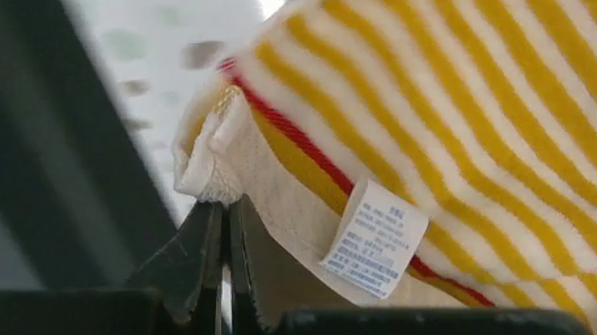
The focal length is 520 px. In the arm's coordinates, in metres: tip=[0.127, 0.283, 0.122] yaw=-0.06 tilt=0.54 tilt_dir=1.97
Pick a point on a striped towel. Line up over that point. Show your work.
Striped towel: at (461, 70)
Going straight down, the gripper lands at: (276, 109)
Error right in the image ≈ 0.074 m
Error up in the image ≈ 0.019 m
Image right, in the arm's axes = (cos(yaw), sin(yaw)) = (cos(-0.06), sin(-0.06)) = (0.998, -0.060)
Image up, in the arm's axes = (-sin(yaw), cos(yaw)) = (0.060, 0.998)
Move = error right * image right + error up * image up = 0.074 * (0.998, -0.060) + 0.019 * (0.060, 0.998) = (0.075, 0.015) m
Target = tip + move = (0.127, 0.283) + (0.075, 0.015) = (0.202, 0.298) m
Distance to move = sqrt(0.075^2 + 0.015^2) = 0.076 m
Lined up before the move (within 0.02 m)? 0.076 >= 0.02, so no
